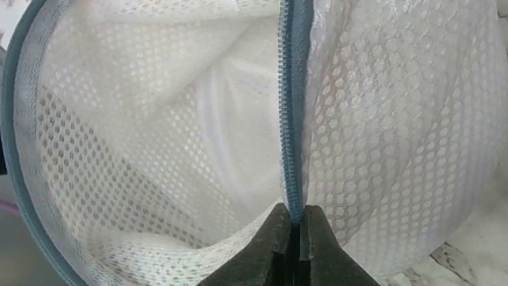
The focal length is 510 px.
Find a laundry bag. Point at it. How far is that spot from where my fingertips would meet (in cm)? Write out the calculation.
Where the fingertips would meet: at (297, 213), depth ~ 14.9 cm
Laundry bag: at (250, 77), depth ~ 21.0 cm
Forward = object depth - fingertip depth = 21.0 - 14.9 = 6.1 cm
Right of the fingertips ~ -2.3 cm
Down from the fingertips ~ -4.9 cm
Distance = sqrt(forward**2 + right**2 + down**2) = sqrt(6.1**2 + (-2.3)**2 + (-4.9)**2) = 8.2 cm
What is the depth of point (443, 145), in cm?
15.9
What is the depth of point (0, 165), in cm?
45.2
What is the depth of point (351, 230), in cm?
15.1
